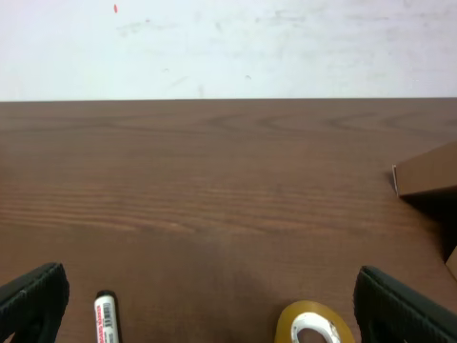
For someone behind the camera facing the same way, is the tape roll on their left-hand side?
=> No
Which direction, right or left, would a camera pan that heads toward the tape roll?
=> Right
